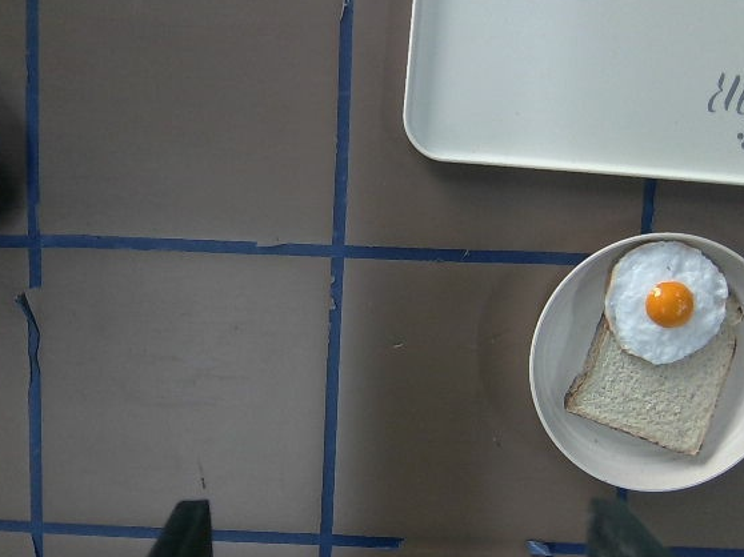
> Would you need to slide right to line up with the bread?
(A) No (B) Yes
(B) Yes
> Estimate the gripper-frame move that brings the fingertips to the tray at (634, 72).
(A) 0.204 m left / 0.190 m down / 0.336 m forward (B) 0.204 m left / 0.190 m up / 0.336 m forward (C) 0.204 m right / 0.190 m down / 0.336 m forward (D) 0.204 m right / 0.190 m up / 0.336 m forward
(D) 0.204 m right / 0.190 m up / 0.336 m forward
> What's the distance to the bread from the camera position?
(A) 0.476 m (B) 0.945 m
(A) 0.476 m
